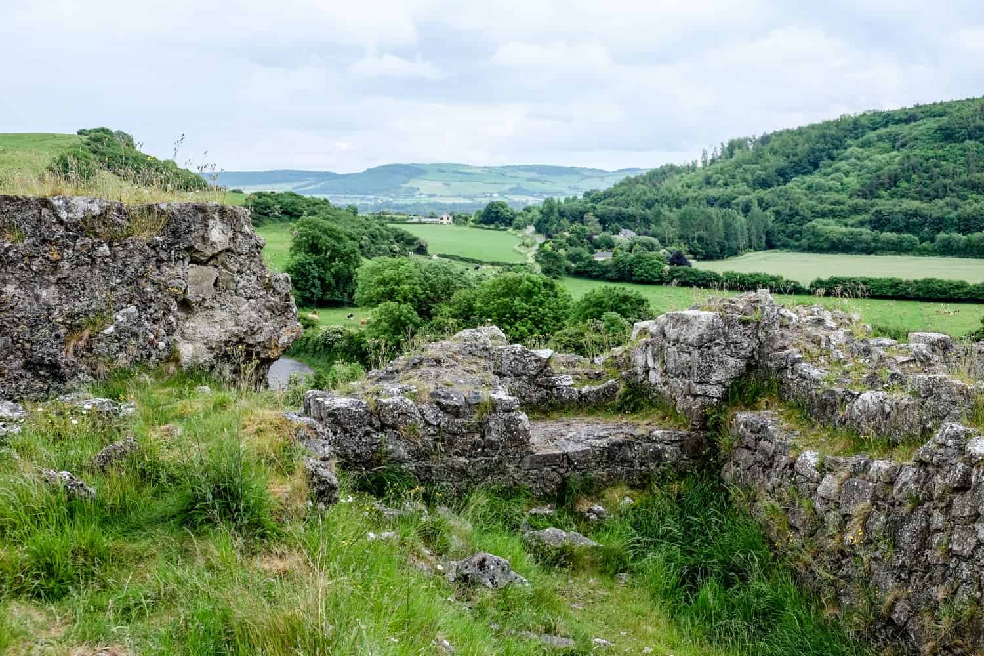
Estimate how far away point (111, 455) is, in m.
5.547
